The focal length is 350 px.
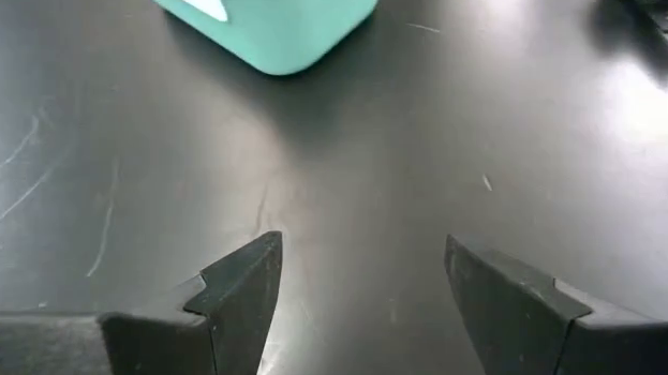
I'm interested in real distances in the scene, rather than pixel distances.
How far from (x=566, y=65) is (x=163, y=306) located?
317 mm

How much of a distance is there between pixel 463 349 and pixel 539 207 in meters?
0.10

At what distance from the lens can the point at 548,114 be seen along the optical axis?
9.72 inches

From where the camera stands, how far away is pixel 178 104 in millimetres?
274

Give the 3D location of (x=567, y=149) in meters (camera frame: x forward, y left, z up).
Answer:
(0.232, -0.157, 0.026)

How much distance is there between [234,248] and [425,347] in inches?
4.83

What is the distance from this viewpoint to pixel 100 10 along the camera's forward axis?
1.119 feet

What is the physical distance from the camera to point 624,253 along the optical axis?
0.20 metres

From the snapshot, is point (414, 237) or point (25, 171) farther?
point (25, 171)

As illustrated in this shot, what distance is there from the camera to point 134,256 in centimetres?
21.2

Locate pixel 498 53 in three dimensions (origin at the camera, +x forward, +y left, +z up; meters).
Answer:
(0.279, -0.132, 0.109)

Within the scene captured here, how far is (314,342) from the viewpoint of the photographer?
7.23 inches

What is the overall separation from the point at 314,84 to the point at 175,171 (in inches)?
4.87

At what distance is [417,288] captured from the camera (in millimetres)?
193

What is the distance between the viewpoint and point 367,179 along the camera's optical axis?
228 millimetres

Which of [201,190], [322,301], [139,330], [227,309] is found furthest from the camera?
[201,190]

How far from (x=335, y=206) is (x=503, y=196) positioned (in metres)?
0.10

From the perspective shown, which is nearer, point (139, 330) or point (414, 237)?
point (139, 330)

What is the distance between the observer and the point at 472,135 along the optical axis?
0.792ft

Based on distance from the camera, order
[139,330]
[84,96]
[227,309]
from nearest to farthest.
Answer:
[139,330] < [227,309] < [84,96]

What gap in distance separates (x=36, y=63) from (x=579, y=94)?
1.483 feet

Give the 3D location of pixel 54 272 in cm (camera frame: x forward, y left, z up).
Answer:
(21.1, 17.2, -5.3)

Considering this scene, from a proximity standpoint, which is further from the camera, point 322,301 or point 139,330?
point 322,301
